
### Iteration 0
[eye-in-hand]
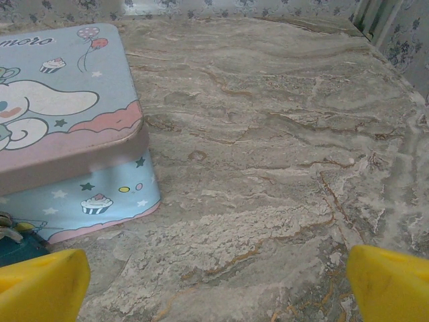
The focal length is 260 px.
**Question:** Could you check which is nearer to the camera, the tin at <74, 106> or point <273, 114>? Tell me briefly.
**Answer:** The tin at <74, 106> is closer.

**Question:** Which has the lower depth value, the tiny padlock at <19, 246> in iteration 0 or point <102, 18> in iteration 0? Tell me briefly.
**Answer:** The tiny padlock at <19, 246> in iteration 0.


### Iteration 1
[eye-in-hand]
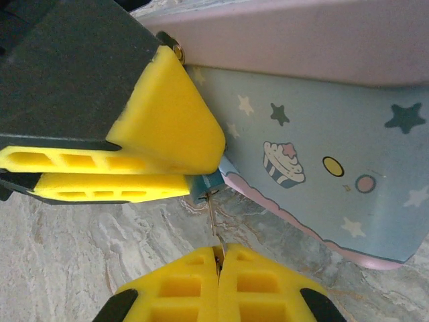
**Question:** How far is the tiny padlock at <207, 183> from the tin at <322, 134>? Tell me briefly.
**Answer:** Best guess: 0.045 m.


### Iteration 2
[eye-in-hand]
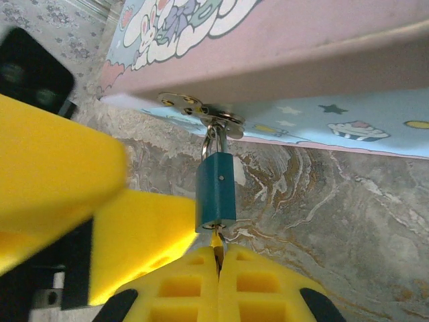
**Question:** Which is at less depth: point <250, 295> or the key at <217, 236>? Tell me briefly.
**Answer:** The nearer one is point <250, 295>.

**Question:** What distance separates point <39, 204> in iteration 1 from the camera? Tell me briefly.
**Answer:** Its depth is about 0.248 m.

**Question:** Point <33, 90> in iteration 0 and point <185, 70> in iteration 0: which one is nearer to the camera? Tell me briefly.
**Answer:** Point <33, 90> in iteration 0 is closer.

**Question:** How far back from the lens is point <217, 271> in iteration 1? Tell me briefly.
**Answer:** It's roughly 0.073 m from the lens.

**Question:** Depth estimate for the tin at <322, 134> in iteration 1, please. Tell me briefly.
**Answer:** Somewhere near 0.063 m.

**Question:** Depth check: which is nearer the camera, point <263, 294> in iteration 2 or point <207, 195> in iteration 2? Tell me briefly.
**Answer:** That's point <263, 294> in iteration 2.

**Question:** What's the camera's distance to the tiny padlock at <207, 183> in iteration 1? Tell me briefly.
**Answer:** It's roughly 0.094 m from the lens.

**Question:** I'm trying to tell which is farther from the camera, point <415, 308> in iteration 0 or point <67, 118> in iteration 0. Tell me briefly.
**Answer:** Point <67, 118> in iteration 0 is the more distant one.

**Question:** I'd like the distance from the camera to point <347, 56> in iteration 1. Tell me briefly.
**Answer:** That's 0.050 m.

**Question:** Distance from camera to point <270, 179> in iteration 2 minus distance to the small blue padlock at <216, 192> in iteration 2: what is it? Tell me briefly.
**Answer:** Roughly 0.049 m farther from the camera.

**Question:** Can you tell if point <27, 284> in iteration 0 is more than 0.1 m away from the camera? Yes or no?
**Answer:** no

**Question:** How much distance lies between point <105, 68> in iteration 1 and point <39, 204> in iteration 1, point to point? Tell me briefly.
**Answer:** ~0.235 m

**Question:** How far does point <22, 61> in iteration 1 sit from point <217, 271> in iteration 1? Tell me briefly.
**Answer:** My estimate is 0.074 m.

